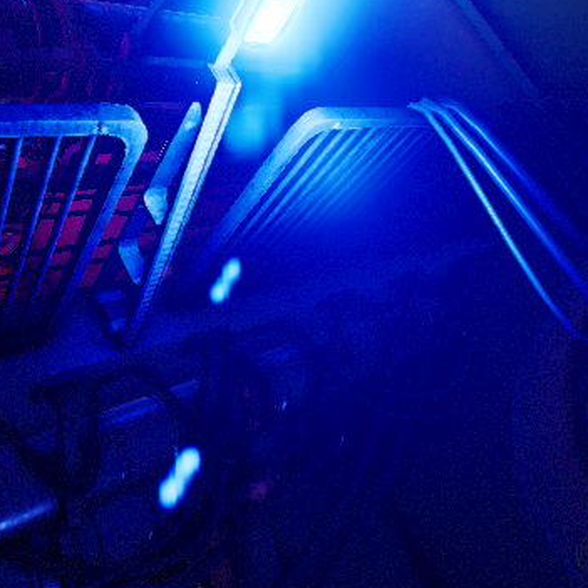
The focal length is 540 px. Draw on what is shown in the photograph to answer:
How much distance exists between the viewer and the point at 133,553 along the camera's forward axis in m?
5.63

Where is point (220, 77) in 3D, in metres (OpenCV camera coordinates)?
(-0.42, -1.12, 2.97)

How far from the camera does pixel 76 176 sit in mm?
2564

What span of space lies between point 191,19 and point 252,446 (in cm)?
708

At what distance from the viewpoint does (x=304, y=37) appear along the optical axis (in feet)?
36.4

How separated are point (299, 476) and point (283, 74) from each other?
268 inches

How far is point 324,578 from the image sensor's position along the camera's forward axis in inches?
251

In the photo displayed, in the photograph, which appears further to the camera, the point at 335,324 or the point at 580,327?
the point at 580,327

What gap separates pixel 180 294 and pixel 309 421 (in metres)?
3.71

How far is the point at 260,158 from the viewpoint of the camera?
12.1 m

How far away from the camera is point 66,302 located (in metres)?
3.56

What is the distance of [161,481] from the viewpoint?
19.7ft

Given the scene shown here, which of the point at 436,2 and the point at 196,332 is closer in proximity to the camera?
the point at 196,332

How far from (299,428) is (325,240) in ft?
9.52

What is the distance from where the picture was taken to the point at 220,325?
5.05 metres

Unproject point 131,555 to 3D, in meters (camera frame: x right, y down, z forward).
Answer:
(-1.87, 3.01, 5.61)

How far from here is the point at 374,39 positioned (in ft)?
33.6

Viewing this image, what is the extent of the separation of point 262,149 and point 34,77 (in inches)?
203

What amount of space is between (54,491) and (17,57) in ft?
17.5

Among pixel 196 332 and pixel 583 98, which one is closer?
pixel 196 332

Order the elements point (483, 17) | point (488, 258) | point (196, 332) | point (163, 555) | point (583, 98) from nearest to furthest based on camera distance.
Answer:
point (196, 332) → point (163, 555) → point (583, 98) → point (483, 17) → point (488, 258)

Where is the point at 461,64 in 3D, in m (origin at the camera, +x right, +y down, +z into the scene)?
(2.43, -3.42, 9.33)

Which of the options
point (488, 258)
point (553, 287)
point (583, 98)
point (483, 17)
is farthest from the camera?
point (488, 258)
